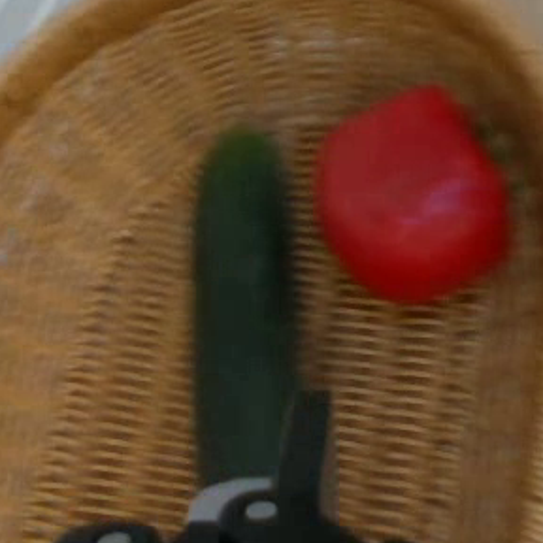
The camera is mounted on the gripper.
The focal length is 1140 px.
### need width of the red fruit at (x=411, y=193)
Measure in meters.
0.064 m

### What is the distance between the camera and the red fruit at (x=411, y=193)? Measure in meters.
0.382 m

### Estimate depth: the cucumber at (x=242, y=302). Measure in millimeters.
409 mm

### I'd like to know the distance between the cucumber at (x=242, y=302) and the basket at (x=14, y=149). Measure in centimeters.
12.2 cm

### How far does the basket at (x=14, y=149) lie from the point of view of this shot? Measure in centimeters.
45.7 cm

